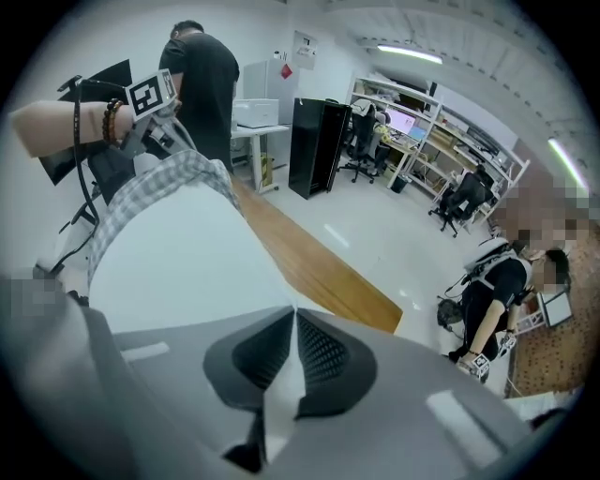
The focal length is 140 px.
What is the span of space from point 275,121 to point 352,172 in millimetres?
1649

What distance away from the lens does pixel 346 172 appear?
2234 mm

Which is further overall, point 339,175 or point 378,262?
point 339,175

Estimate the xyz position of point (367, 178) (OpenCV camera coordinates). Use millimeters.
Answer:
(1124, -986, 2227)

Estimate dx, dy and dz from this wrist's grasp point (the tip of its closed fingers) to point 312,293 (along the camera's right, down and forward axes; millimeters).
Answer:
(31, 65, 176)

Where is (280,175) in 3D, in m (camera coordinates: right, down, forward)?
(-0.288, -0.868, 1.956)

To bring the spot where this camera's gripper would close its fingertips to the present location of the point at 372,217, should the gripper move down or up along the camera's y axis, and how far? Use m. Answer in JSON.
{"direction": "up", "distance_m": 0.274}

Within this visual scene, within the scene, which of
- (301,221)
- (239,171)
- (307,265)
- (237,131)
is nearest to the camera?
(307,265)

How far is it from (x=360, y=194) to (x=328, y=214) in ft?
2.355

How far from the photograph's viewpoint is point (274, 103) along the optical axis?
958 millimetres

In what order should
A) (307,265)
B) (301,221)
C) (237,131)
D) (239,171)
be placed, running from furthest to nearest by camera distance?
(239,171) → (301,221) → (237,131) → (307,265)

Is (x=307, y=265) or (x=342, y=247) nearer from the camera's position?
(x=307, y=265)

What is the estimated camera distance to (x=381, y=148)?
1.686 m

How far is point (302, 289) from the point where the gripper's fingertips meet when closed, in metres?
0.190

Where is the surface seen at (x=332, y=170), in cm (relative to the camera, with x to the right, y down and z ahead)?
(36.3, -76.9, 156.0)

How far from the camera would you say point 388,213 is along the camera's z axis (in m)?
1.707

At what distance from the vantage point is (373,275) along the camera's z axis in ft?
3.703

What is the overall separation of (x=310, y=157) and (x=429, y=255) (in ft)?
5.670

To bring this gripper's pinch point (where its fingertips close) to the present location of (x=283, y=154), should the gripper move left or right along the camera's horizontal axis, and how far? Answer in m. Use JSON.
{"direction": "left", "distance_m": 0.259}

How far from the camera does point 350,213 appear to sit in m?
1.604

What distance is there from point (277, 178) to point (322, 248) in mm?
1788

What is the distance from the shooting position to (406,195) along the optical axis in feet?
6.928

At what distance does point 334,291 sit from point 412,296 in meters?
1.233

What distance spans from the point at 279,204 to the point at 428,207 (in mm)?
2549

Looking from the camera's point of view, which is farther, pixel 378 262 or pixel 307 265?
pixel 378 262

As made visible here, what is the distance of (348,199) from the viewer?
176.9 cm

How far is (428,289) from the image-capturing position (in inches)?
42.31
